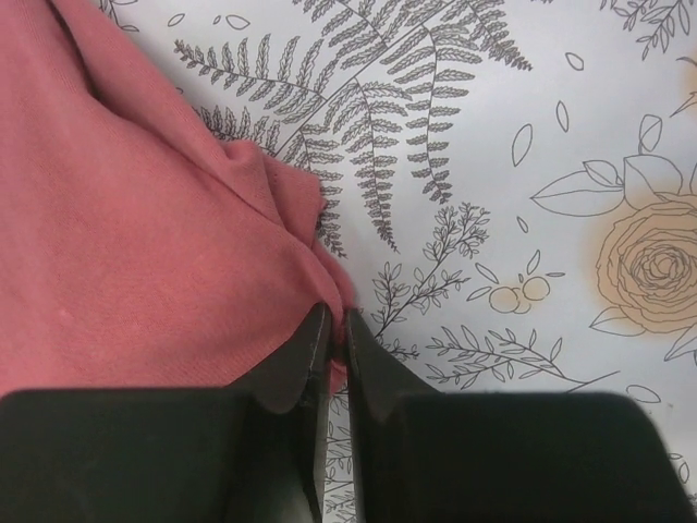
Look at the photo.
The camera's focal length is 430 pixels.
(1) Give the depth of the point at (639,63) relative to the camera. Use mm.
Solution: Approx. 118 mm
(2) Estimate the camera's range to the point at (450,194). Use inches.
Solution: Approx. 5.4 in
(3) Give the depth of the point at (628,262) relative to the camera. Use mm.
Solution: Approx. 130 mm
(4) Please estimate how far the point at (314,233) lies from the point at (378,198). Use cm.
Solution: Approx. 2.5 cm
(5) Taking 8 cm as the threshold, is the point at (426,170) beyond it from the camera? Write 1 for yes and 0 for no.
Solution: 1
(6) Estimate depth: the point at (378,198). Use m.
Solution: Approx. 0.142 m
